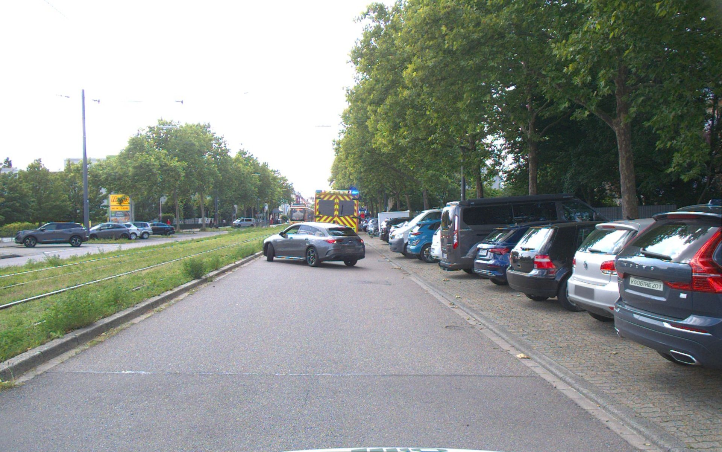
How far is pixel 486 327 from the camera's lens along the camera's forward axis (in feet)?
29.9

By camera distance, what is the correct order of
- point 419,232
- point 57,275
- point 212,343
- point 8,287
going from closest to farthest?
point 212,343, point 8,287, point 57,275, point 419,232

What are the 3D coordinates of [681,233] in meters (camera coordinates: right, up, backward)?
(3.04, -0.10, -5.86)

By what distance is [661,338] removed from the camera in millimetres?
5349

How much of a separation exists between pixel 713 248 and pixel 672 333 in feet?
2.46

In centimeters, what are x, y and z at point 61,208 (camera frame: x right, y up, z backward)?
(-2727, 116, -5429)

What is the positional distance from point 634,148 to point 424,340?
1965 centimetres

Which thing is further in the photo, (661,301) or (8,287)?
(8,287)

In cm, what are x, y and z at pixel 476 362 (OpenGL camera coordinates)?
(126, -152, -696)

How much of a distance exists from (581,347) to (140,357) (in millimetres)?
5197

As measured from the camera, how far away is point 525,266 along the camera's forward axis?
10.7m

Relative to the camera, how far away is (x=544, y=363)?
6.85m

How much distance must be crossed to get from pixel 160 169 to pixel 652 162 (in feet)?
150

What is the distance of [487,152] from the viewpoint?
34377 mm

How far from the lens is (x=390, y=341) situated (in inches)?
313

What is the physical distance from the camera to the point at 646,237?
589cm

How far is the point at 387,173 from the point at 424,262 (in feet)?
143

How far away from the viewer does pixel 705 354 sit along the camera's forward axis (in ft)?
16.3

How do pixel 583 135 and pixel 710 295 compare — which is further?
pixel 583 135

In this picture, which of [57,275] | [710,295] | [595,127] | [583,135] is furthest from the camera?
[583,135]

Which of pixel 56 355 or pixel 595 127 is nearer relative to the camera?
pixel 56 355

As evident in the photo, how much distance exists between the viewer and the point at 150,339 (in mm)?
7769

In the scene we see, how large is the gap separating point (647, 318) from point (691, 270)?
69 cm
